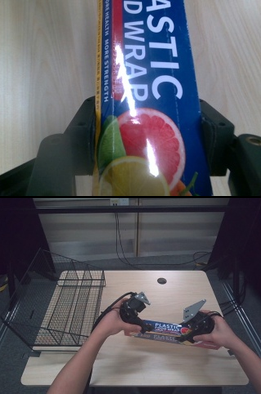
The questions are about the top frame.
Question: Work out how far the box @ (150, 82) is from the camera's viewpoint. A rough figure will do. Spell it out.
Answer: Seven centimetres

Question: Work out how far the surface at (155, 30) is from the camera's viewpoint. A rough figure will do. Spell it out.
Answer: Eight centimetres

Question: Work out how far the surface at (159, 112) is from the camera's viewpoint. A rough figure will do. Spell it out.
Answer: Seven centimetres

